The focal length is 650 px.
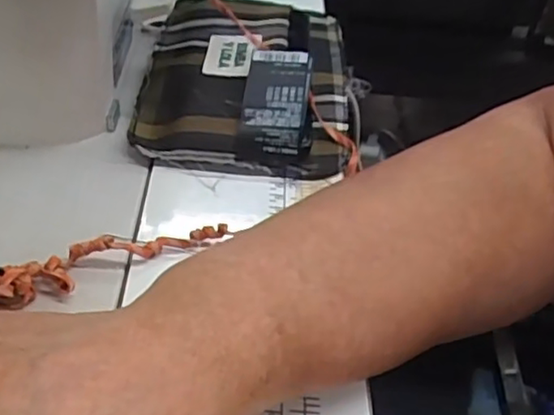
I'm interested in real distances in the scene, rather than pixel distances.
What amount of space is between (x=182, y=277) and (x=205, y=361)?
3.6 cm

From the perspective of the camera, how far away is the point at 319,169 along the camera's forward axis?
363mm

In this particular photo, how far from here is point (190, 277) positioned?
0.234m

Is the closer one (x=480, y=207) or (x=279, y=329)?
(x=279, y=329)

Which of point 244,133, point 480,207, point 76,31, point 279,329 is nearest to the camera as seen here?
point 279,329

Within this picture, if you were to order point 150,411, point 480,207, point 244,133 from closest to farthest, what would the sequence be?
point 150,411 < point 480,207 < point 244,133

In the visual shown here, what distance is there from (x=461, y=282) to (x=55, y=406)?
165 millimetres

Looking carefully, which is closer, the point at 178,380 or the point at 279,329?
the point at 178,380

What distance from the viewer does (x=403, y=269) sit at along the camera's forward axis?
0.847 ft

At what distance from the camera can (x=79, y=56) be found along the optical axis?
339 millimetres

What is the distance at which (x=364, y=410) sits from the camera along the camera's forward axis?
0.830ft

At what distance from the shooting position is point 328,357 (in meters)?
0.233

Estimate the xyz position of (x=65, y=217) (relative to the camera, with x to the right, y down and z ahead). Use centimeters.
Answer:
(-10.7, 0.5, 31.9)

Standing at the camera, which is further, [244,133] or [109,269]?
[244,133]

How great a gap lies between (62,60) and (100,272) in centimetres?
11.9

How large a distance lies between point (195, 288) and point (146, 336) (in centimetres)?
2.6

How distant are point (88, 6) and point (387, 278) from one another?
20.2cm

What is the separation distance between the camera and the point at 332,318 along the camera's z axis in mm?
236

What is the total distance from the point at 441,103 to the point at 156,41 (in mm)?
1009

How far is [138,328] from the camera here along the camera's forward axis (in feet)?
0.704

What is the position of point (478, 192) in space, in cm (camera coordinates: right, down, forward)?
(8.6, -0.6, 28.9)

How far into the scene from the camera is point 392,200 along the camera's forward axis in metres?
0.279

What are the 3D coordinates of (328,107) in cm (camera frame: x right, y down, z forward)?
(3.1, -6.3, 41.2)
